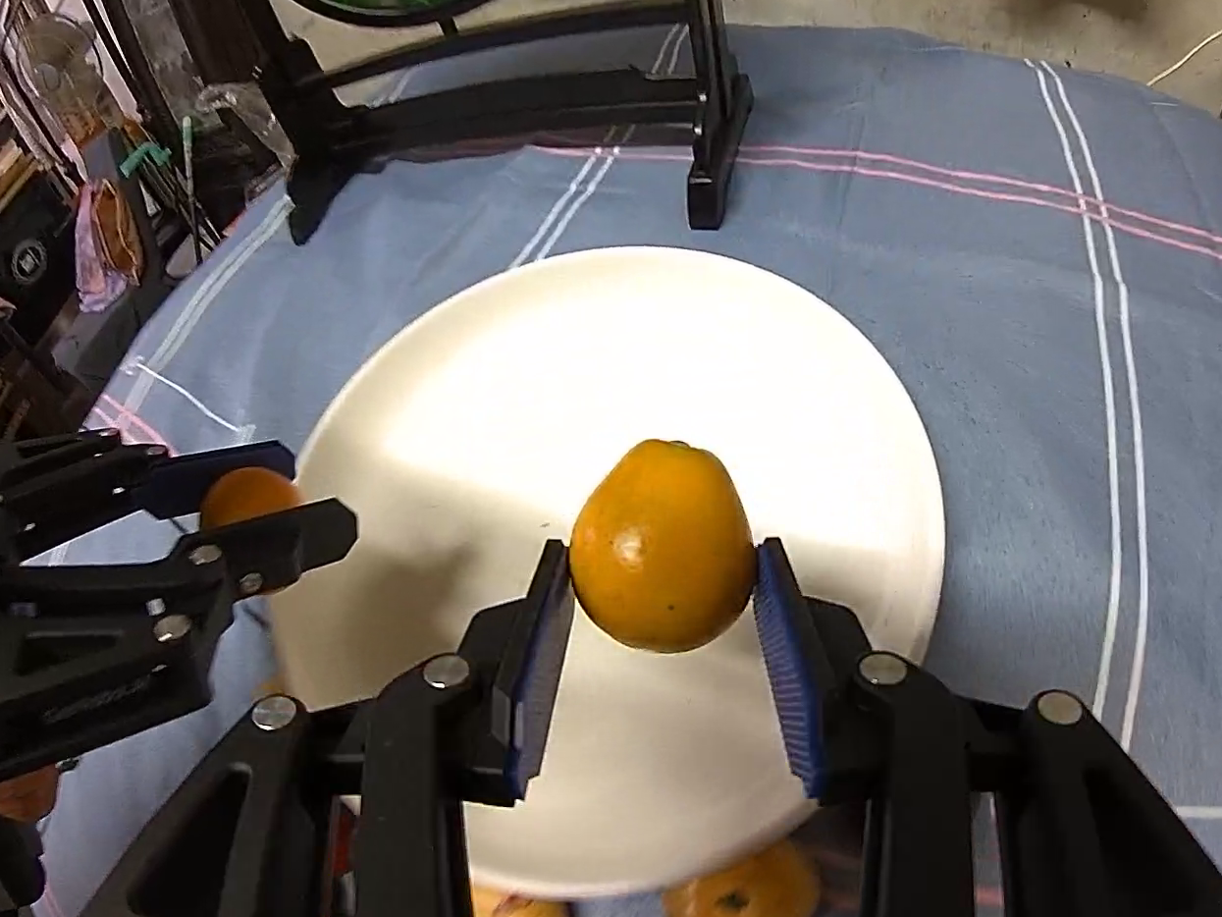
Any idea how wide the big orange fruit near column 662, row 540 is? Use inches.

~1.4 inches

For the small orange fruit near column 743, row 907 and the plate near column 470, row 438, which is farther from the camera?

the plate

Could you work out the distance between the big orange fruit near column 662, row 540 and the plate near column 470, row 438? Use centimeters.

~17.3 centimeters

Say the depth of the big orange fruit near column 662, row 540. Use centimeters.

~10.7 centimeters

